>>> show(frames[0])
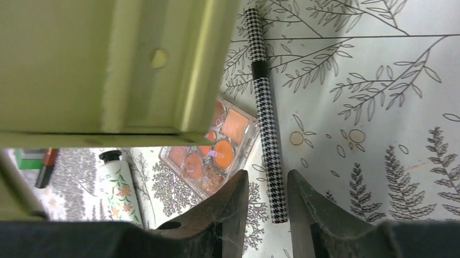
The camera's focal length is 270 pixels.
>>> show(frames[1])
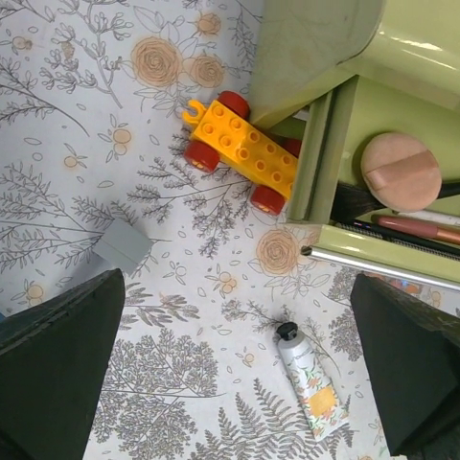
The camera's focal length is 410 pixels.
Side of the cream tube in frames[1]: right.
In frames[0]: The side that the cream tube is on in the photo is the left.
